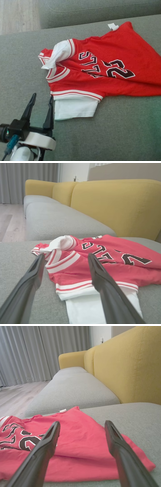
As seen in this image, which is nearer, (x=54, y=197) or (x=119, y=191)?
(x=119, y=191)

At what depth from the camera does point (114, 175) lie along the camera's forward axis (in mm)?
1275

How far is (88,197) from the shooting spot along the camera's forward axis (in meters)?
1.16

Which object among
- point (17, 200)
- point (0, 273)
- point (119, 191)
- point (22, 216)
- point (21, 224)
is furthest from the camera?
point (17, 200)

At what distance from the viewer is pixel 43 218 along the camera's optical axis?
69.9 centimetres

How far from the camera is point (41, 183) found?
233.2cm

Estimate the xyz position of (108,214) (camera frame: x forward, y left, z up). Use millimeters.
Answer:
(897, -214, 225)

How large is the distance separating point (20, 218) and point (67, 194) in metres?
0.93

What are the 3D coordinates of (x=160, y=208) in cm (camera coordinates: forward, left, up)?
(72.9, -48.5, 21.4)

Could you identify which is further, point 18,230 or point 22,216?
point 22,216

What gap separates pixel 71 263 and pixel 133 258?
164 mm

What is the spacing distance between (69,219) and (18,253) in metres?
0.51

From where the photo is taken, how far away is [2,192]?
268.7cm

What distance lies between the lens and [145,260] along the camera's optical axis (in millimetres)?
297

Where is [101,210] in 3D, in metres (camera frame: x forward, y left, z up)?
(0.967, -0.177, 0.278)

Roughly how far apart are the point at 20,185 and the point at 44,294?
11.627 feet

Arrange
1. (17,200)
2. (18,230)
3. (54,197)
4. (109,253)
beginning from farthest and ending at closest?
(17,200) → (54,197) → (18,230) → (109,253)

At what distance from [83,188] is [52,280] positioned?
4.191 feet

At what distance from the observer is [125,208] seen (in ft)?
2.49

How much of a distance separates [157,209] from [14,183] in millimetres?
3354

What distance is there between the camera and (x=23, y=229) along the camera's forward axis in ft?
4.46

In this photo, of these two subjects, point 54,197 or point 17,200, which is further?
point 17,200

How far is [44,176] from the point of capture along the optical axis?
3034 millimetres
